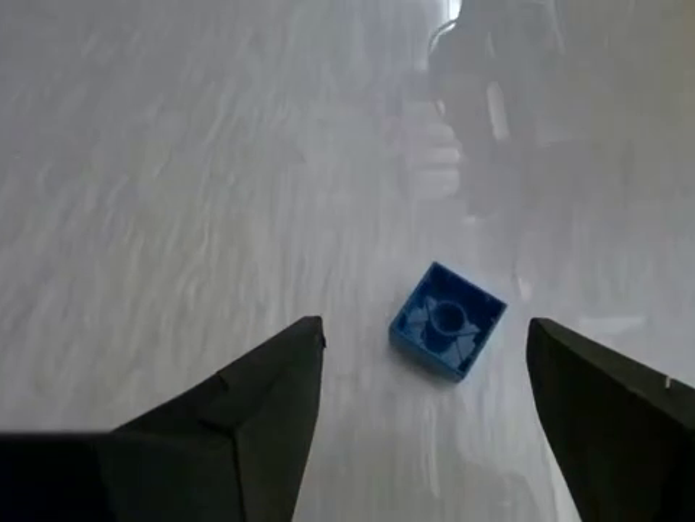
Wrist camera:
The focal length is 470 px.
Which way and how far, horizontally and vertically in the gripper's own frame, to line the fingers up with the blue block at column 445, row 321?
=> right 1.4 centimeters / down 2.8 centimeters
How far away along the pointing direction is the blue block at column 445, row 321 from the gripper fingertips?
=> 6.4 centimeters
